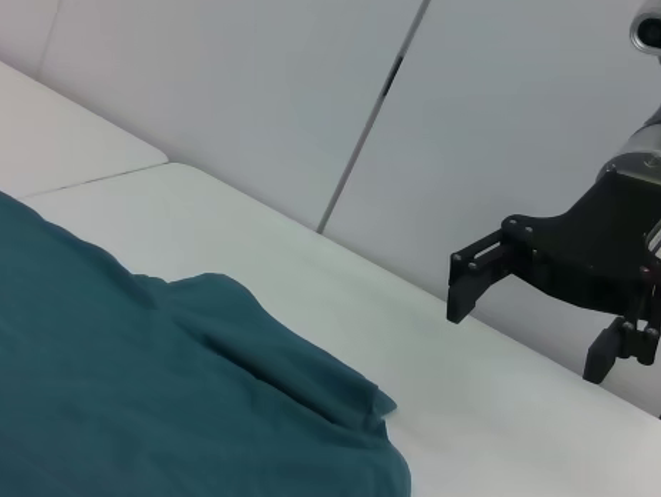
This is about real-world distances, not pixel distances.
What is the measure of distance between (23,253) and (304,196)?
1.244ft

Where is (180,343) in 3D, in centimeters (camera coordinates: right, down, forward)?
(-10.2, 6.5, 58.4)

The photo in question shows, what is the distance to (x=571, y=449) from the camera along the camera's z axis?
70.9cm

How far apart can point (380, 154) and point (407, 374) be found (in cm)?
27.7

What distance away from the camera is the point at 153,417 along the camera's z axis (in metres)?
0.50

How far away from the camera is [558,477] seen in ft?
2.15

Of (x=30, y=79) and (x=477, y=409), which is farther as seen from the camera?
(x=30, y=79)

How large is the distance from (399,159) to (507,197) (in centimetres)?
11.4

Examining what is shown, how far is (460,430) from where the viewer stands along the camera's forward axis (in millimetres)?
655

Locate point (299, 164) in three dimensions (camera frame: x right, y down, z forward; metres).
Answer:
(-0.033, -0.089, 0.923)

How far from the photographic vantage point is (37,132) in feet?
2.77

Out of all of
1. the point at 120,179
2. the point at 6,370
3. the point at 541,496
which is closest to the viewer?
the point at 6,370

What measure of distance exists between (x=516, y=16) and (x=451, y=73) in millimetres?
77

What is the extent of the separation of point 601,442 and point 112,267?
1.410ft

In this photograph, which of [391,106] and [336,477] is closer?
[336,477]

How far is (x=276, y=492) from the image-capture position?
484 mm

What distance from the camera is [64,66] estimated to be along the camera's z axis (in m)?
0.98

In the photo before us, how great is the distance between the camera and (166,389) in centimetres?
53.1

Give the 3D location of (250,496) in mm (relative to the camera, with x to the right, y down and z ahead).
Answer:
(-43, 134, 470)

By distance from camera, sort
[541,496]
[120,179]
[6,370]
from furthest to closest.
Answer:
[120,179], [541,496], [6,370]

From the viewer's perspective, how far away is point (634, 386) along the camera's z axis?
0.87 meters

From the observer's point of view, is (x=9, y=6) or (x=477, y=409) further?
(x=9, y=6)

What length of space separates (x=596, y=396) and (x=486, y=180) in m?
0.23
